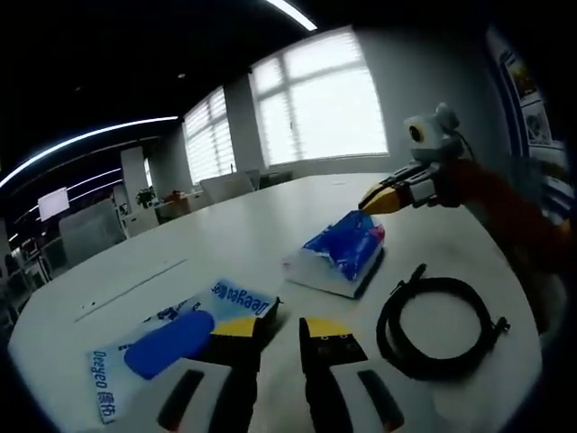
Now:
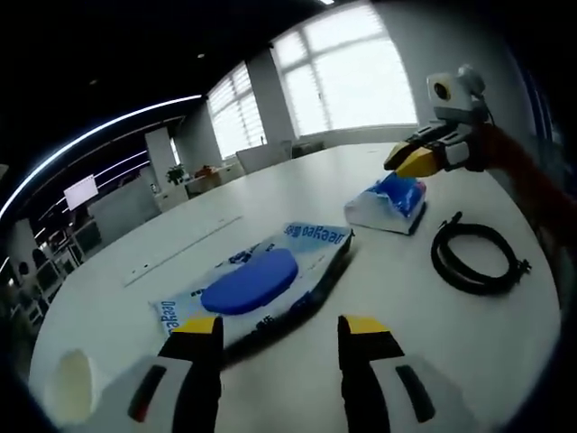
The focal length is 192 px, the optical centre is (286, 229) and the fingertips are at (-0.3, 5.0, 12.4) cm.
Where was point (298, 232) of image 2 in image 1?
[224, 293]
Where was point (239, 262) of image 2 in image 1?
[166, 318]
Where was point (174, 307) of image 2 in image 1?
[104, 358]
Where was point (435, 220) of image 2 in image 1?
[393, 274]
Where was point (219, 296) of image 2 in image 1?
[141, 356]
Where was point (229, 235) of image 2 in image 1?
[169, 281]
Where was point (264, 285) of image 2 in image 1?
[180, 352]
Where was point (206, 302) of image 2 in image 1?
[128, 361]
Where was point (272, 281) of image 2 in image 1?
[188, 350]
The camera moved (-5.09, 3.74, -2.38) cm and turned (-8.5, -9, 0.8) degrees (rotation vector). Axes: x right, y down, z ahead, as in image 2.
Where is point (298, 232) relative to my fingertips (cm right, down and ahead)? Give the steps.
Match in image 1: (224, 293)
Lens distortion: too large to triangulate
Depth ≈ 24.0 cm
Right of the camera = (x - centre x) × depth / focal length = (298 - 286) × 24.0 / 192 = 1.5 cm
Down from the camera = (y - centre y) × depth / focal length = (232 - 229) × 24.0 / 192 = 0.4 cm
Offset = (right, down, depth) - fingertips = (1.5, 0.4, 24.0) - (-0.3, 5.0, 12.4) = (1.8, -4.6, 11.6) cm
Would the fingertips close on that exact spot? no
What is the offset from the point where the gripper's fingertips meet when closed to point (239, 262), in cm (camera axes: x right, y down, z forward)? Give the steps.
Match in image 1: (166, 318)
Lens distortion: too large to triangulate
Depth ≈ 23.6 cm
Right of the camera ≈ -6.0 cm
Down from the camera ≈ 4.2 cm
Offset = (right, down, depth) - fingertips = (-6.0, 4.2, 23.6) - (-0.3, 5.0, 12.4) = (-5.7, -0.8, 11.2) cm
Would the fingertips close on that exact spot? no
